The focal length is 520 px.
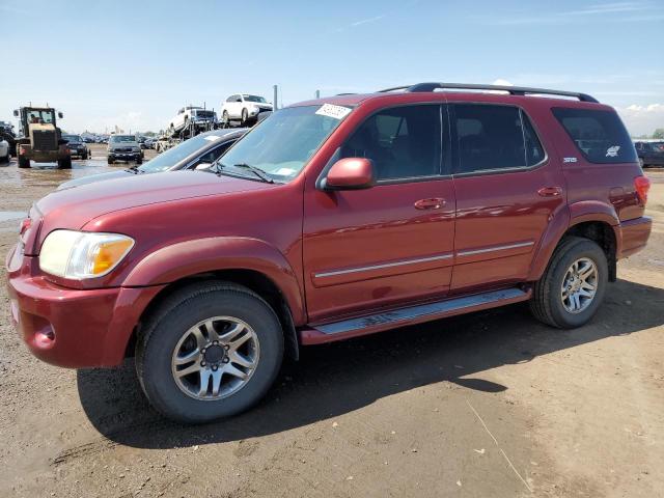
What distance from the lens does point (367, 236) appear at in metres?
3.34

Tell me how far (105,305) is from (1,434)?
3.47ft

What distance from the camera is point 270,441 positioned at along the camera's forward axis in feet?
9.43

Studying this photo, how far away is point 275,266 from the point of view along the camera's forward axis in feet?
9.95

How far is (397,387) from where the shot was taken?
3.48m

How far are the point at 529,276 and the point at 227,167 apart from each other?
8.40 ft

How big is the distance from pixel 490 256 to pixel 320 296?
4.79ft

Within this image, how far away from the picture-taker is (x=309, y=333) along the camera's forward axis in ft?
10.7

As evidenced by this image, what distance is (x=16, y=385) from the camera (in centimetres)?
348

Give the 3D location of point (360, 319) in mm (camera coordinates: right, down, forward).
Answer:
(190, 466, 3449)

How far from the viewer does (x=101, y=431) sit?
297 centimetres

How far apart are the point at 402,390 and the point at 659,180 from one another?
2425cm

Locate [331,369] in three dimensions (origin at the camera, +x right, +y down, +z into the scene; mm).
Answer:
(-4, 876, 3758)

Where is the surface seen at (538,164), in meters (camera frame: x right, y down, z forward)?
(1.67, -0.68, 4.18)

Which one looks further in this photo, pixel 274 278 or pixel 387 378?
pixel 387 378

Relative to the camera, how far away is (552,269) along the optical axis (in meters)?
4.40

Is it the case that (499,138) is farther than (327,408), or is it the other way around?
(499,138)

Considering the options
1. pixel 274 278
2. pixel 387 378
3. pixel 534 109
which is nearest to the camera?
pixel 274 278

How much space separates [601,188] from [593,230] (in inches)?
17.7

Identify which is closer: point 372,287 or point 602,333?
point 372,287

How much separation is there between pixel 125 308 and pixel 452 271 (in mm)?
2246

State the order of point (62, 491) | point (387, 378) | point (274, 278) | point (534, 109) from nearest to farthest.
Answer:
point (62, 491) → point (274, 278) → point (387, 378) → point (534, 109)

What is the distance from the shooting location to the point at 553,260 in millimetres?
4410
